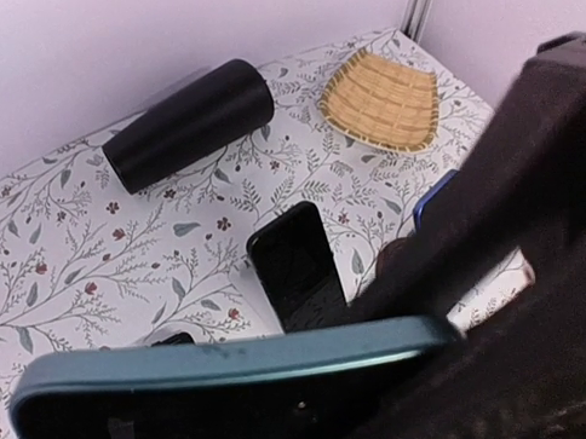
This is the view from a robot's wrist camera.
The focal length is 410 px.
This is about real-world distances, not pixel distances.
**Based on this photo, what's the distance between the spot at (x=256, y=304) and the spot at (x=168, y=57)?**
35.1 cm.

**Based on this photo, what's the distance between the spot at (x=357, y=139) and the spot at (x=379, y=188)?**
6.8 cm.

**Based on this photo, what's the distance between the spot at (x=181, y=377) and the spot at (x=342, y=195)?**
47.6 cm.

